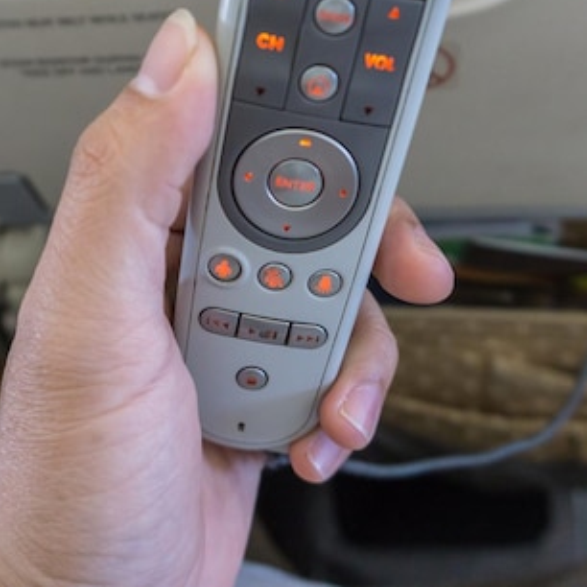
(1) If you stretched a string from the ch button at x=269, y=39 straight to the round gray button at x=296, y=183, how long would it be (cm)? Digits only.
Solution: 3
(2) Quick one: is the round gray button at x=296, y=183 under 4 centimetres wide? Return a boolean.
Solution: True
